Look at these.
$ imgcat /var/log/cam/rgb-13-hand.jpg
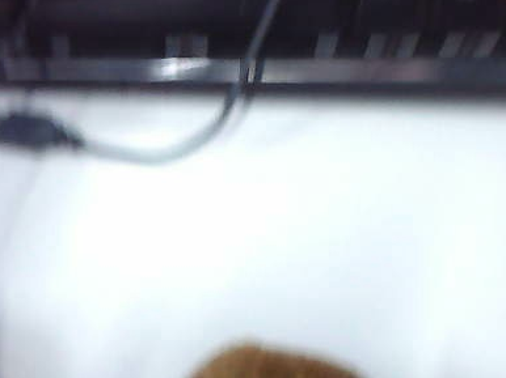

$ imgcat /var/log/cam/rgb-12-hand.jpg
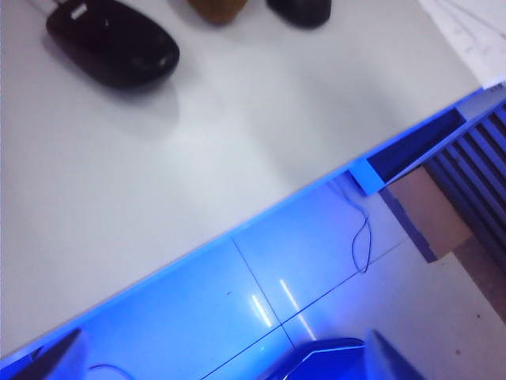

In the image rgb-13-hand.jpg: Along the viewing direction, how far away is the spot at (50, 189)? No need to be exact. 0.22 meters
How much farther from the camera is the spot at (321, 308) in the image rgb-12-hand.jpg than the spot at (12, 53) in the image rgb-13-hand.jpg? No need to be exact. 0.78 meters
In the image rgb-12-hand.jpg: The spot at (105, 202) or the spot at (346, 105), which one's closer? the spot at (105, 202)
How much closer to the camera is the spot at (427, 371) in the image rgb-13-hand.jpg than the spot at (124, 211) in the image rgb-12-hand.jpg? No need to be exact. 0.11 meters
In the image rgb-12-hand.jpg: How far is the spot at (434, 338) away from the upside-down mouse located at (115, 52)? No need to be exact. 1.14 meters
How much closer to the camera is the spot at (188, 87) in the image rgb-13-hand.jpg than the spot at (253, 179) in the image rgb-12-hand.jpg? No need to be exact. 0.07 meters
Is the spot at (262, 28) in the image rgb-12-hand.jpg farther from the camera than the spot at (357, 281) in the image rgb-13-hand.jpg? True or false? true
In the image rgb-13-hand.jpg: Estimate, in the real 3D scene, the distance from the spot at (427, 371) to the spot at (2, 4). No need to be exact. 0.20 meters
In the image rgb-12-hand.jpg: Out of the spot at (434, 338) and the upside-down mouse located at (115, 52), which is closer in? the upside-down mouse located at (115, 52)
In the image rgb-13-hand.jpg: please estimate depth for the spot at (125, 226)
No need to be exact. 0.20 meters
